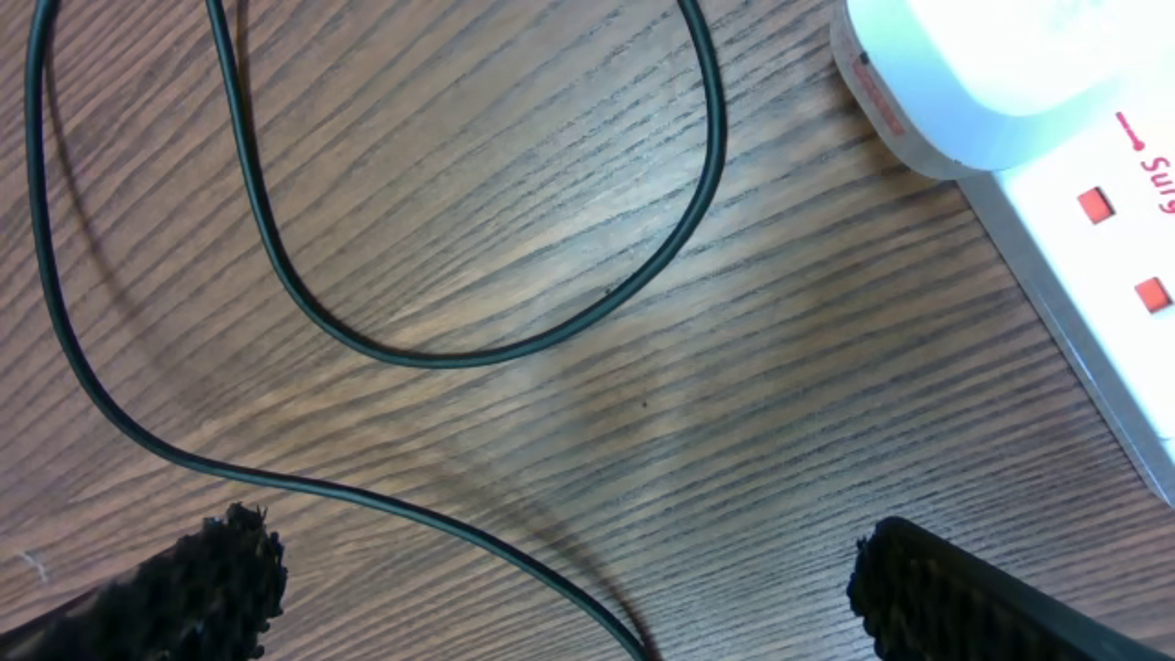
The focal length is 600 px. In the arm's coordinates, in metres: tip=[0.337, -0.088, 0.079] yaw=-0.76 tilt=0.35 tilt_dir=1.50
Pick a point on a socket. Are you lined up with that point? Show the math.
Socket: at (1084, 219)
Where the gripper would land: (649, 397)
Offset right in the picture ≈ 0.094 m
Offset up in the picture ≈ 0.053 m
Picture right, in the arm's axes = (cos(yaw), sin(yaw)) = (cos(-0.76), sin(-0.76)) = (0.725, -0.689)
Picture up, in the arm's axes = (-sin(yaw), cos(yaw)) = (0.689, 0.725)
Move = offset right × picture right + offset up × picture up = 0.094 × (0.725, -0.689) + 0.053 × (0.689, 0.725) = (0.105, -0.026) m
New position = tip + move = (0.337, -0.088) + (0.105, -0.026) = (0.442, -0.114) m
Distance to move = √(0.105² + (-0.026)²) = 0.108 m
Lined up (within 0.02 m)? 0.108 ≥ 0.02, so no
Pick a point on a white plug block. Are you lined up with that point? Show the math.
White plug block: at (964, 74)
Where the gripper would land: (649, 397)
Offset right in the picture ≈ 0.058 m
Offset up in the picture ≈ 0.076 m
Picture right, in the arm's axes = (cos(yaw), sin(yaw)) = (cos(-0.76), sin(-0.76)) = (0.725, -0.689)
Picture up, in the arm's axes = (-sin(yaw), cos(yaw)) = (0.689, 0.725)
Move = offset right × picture right + offset up × picture up = 0.058 × (0.725, -0.689) + 0.076 × (0.689, 0.725) = (0.094, 0.015) m
New position = tip + move = (0.337, -0.088) + (0.094, 0.015) = (0.431, -0.073) m
Distance to move = √(0.094² + 0.015²) = 0.095 m
Lined up (within 0.02 m)? 0.095 ≥ 0.02, so no
